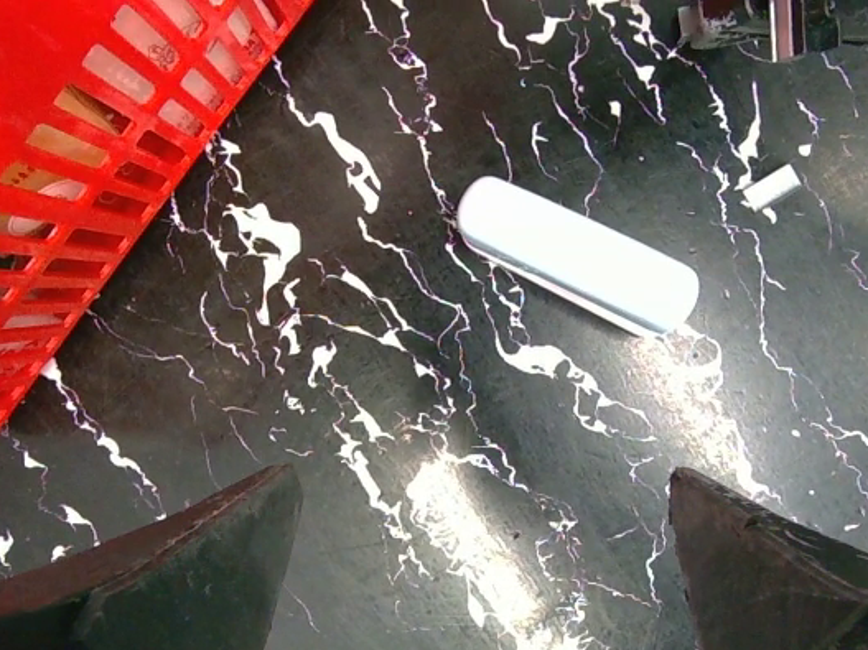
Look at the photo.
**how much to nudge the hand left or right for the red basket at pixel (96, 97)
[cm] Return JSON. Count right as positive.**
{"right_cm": -12.7}

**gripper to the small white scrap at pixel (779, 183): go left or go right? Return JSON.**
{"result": "right"}

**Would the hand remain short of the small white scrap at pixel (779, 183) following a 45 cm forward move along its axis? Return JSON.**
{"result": false}

